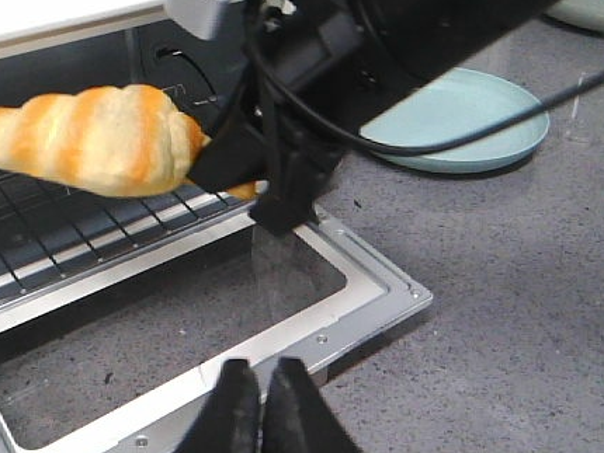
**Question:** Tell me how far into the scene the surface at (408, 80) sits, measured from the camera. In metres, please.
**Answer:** 0.290 metres

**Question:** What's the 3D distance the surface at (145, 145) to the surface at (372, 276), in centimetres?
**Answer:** 18.2 centimetres

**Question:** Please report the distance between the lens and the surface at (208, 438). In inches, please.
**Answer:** 3.3 inches

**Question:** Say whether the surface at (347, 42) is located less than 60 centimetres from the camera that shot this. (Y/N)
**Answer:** Y

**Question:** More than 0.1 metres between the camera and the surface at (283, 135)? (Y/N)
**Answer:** Y

